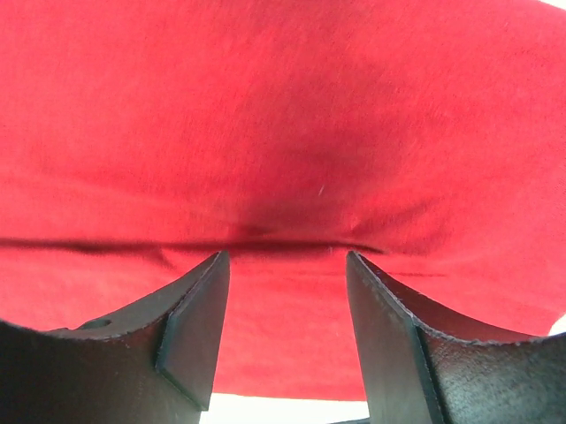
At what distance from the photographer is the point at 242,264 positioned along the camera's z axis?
156mm

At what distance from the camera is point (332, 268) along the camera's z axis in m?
0.163

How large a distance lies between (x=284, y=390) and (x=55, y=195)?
0.574ft

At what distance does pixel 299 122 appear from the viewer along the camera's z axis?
0.127 meters

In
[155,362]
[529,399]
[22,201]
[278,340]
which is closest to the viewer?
[529,399]

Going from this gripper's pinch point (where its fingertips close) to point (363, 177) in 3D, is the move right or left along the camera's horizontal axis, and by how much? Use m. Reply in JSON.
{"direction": "right", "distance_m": 0.031}

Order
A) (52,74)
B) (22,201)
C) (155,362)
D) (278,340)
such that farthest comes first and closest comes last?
1. (278,340)
2. (22,201)
3. (52,74)
4. (155,362)

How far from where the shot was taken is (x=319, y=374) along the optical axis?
0.218m

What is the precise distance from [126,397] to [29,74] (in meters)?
0.112

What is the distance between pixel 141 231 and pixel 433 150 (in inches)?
4.97

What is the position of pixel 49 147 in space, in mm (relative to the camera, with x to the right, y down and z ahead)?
(-90, -26, 129)

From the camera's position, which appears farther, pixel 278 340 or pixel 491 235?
pixel 278 340

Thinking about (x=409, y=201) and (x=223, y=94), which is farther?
(x=409, y=201)

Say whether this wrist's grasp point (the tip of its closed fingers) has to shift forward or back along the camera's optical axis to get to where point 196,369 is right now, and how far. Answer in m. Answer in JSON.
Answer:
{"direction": "back", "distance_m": 0.052}

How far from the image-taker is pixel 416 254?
0.527 ft

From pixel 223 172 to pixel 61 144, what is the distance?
6.1 cm

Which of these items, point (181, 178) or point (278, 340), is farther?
point (278, 340)

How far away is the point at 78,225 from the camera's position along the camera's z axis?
148 mm

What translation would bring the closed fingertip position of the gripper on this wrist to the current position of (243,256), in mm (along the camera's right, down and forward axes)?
(-19, -1, 5)

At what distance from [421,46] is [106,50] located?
103mm

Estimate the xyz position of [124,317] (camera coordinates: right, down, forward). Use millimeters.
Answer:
(-37, 23, 78)

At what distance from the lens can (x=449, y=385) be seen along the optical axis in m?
0.057

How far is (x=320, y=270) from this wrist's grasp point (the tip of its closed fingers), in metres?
0.022

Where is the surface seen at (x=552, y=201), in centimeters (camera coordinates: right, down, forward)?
(11.7, -0.7, 15.3)

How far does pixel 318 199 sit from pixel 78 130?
0.094 meters

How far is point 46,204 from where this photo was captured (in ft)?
0.470

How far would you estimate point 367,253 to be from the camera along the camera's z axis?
0.528 ft
